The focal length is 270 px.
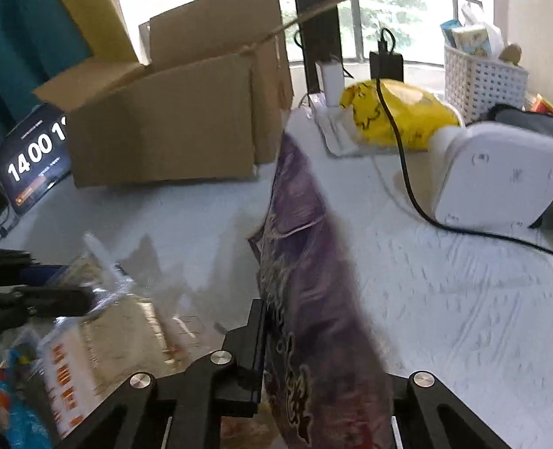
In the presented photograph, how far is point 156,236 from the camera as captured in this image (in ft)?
0.791

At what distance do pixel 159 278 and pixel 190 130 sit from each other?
13.7 cm

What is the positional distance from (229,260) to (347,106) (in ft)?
0.639

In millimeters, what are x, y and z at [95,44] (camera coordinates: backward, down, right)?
(-338, -356, -352)

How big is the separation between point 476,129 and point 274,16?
396mm

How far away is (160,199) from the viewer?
28.4 centimetres

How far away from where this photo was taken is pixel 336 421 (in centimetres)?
5.7

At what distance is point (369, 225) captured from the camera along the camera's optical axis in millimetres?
201

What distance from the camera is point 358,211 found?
214 mm

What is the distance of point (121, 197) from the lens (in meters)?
0.308

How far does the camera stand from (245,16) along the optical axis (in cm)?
35.4

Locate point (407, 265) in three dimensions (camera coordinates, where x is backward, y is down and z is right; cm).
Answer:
(-16.8, 2.7, 9.1)

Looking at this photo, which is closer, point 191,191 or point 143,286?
point 143,286

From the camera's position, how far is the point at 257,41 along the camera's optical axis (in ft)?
1.227

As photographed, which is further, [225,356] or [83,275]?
[83,275]

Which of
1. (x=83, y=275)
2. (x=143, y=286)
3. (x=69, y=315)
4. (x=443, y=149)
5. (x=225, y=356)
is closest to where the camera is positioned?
(x=225, y=356)

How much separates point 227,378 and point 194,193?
23.3 cm

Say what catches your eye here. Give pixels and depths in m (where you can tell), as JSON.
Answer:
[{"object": "clock", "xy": [35, 154]}, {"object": "white basket", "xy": [483, 80], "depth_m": 0.201}, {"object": "purple snack bag", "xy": [311, 300]}, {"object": "yellow bag", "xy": [398, 115], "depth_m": 0.203}, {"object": "black cable", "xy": [434, 222]}]
